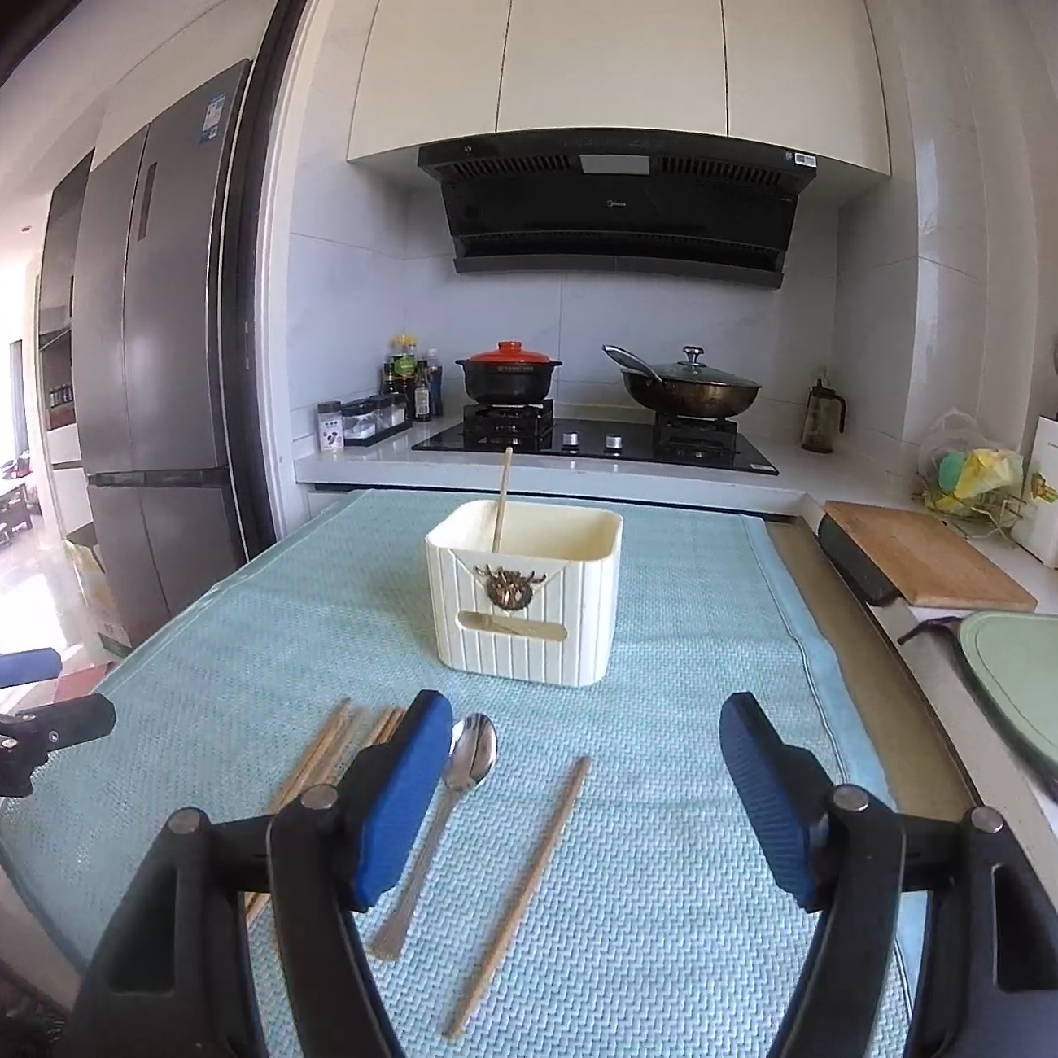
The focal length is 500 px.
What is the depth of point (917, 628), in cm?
40.5
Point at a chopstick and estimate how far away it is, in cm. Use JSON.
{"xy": [548, 842], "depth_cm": 28.3}
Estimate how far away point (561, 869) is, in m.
0.266
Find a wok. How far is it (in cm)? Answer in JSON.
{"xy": [684, 387], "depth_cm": 93.9}
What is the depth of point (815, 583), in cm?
63.5
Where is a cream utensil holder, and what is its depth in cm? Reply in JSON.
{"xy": [531, 608], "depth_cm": 40.0}
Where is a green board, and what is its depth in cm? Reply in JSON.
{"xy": [1009, 648], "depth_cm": 34.3}
